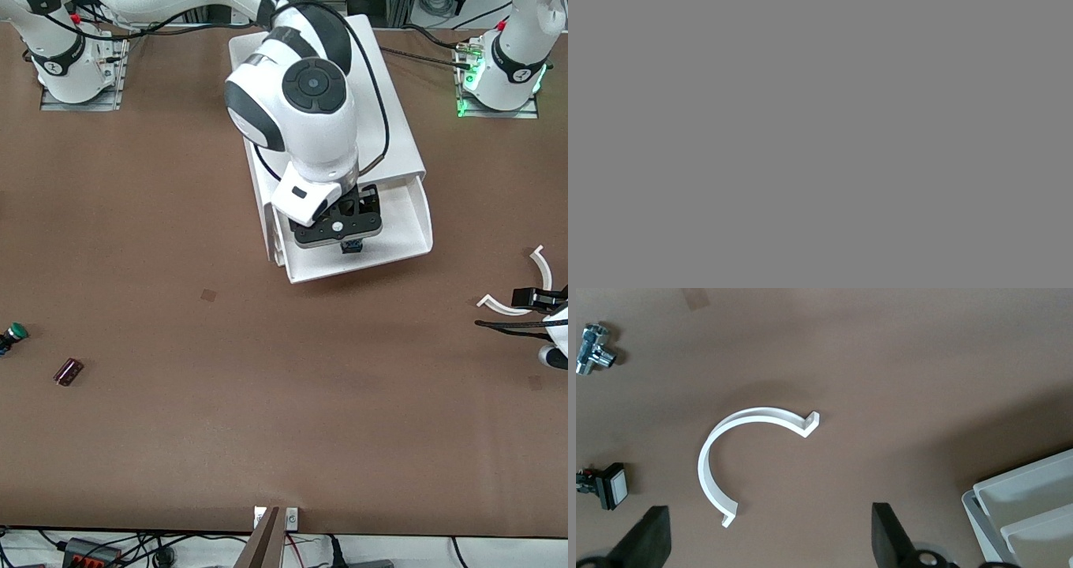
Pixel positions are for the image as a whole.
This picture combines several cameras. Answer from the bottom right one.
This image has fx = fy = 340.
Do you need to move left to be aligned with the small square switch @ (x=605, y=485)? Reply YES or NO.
YES
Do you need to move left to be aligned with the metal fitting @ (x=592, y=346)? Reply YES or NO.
YES
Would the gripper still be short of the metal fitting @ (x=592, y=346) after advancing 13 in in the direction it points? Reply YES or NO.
NO
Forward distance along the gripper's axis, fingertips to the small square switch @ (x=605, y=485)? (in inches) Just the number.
9.7
